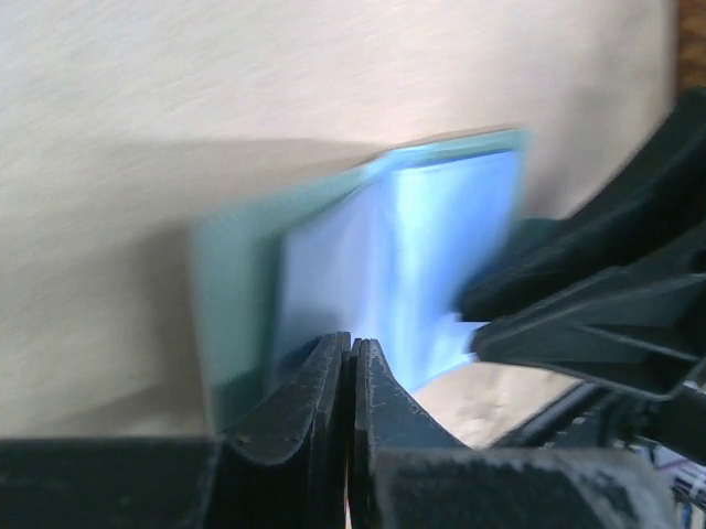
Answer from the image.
Q: Which is nearer to us in this shot, the spot at pixel (x=383, y=337) or the spot at pixel (x=282, y=39)? Tell me briefly.
A: The spot at pixel (x=282, y=39) is nearer.
Q: What is the Euclidean distance between the spot at pixel (x=383, y=337) and the spot at pixel (x=659, y=129)? In cm, please. Tell me briefly.
A: The distance is about 13.4cm.
Q: Okay, the spot at pixel (x=471, y=120) versus the spot at pixel (x=643, y=407): which one's closer to the camera? Tell me briefly.
A: the spot at pixel (x=471, y=120)
